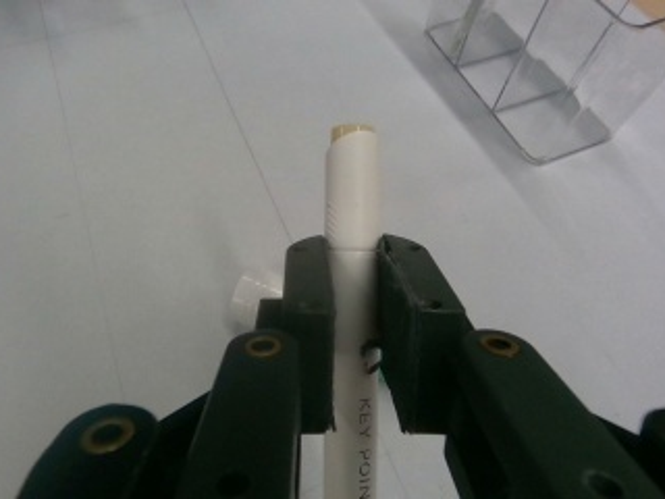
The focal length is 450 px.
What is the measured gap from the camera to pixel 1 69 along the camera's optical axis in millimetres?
267

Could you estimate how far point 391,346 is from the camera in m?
0.089

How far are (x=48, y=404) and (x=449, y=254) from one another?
0.190 m

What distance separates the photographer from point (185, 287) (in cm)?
20.8

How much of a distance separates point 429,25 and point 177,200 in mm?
202

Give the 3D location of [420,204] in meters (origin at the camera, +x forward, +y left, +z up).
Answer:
(0.238, -0.046, 0.023)

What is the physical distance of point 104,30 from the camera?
0.951 ft

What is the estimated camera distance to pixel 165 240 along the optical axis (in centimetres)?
21.9

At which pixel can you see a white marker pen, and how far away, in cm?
[352, 208], 9.7 cm

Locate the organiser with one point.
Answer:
(560, 84)

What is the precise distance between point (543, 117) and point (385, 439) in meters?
0.176

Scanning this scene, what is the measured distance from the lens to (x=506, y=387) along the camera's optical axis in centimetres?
6.2

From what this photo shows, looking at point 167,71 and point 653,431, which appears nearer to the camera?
point 653,431

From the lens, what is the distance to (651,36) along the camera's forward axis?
18.5 centimetres

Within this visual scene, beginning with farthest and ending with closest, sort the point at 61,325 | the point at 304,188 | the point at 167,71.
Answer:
the point at 167,71, the point at 304,188, the point at 61,325

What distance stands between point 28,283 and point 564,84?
268 millimetres

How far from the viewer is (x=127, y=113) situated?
0.841 feet

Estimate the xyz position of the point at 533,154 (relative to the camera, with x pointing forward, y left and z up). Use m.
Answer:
(0.255, -0.111, 0.053)

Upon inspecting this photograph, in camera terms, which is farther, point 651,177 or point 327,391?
point 651,177
